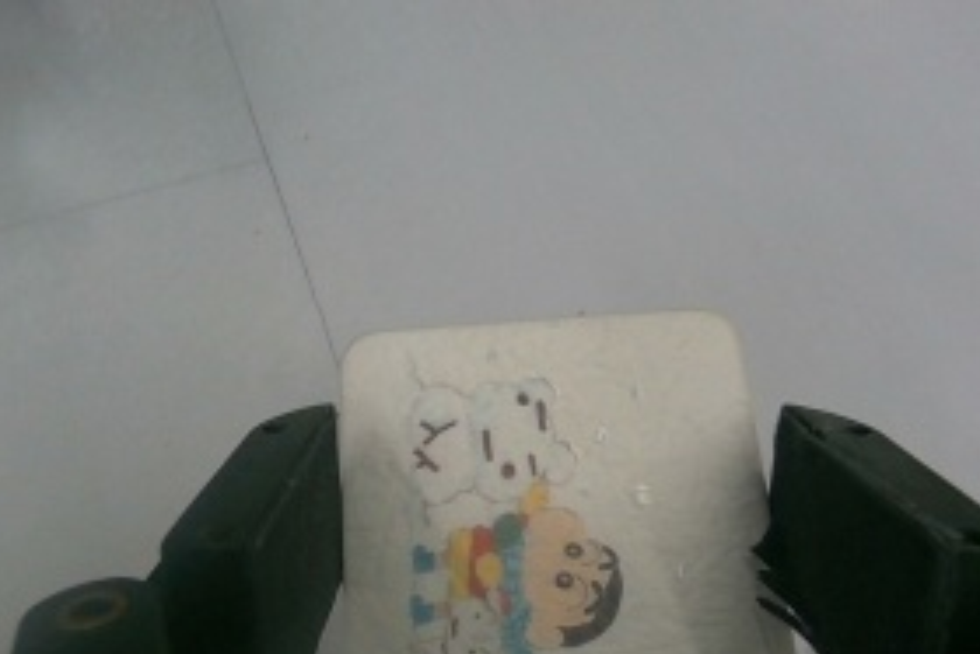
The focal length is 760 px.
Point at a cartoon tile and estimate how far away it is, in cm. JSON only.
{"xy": [554, 466], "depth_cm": 8.7}
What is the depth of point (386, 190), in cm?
19.0
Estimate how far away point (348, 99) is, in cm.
20.4
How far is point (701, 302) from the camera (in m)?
0.18
